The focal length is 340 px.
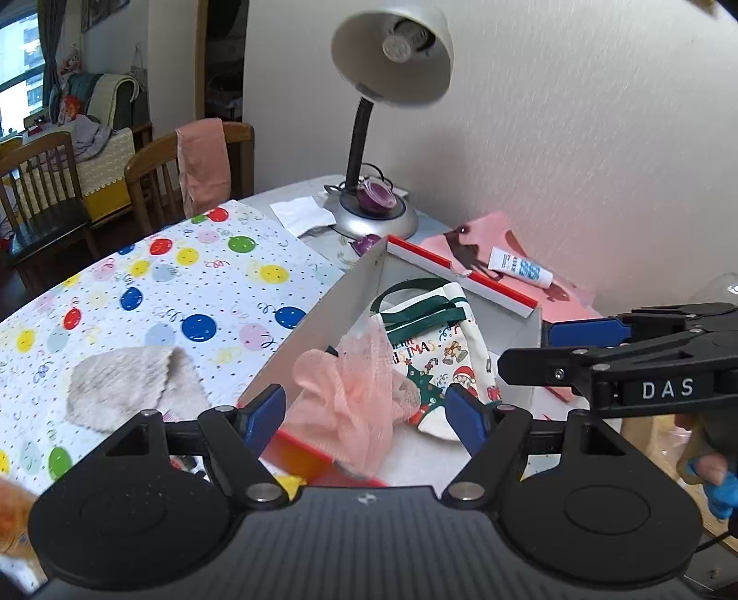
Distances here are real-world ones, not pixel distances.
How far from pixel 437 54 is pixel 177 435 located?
0.397 meters

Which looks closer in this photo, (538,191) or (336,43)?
(336,43)

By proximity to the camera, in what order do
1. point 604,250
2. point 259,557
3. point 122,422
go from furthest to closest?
point 604,250 > point 122,422 > point 259,557

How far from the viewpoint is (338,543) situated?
0.046m

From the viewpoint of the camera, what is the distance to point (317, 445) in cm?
26.6

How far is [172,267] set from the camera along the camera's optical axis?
47.5 centimetres

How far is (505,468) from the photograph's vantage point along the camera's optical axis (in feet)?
0.216

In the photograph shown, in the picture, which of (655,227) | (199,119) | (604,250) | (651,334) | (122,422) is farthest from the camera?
(199,119)

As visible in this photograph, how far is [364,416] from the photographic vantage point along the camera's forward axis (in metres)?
0.273

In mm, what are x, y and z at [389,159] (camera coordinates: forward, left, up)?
(734, -55, 336)

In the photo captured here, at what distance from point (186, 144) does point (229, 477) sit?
1047mm

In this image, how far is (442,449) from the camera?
1.117 feet

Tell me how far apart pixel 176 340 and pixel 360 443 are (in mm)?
274

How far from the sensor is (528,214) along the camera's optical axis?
596 millimetres

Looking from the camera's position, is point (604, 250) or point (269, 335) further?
point (604, 250)

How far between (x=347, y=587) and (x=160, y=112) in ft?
7.045

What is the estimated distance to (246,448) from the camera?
0.246 feet

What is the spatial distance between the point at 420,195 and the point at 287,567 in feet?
2.510

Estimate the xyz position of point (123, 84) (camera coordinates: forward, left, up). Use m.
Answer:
(1.169, 1.257, 1.158)

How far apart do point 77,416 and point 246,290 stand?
0.290 metres

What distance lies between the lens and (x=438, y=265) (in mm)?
408

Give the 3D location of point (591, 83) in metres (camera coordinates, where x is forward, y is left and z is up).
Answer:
(0.386, -0.371, 0.369)
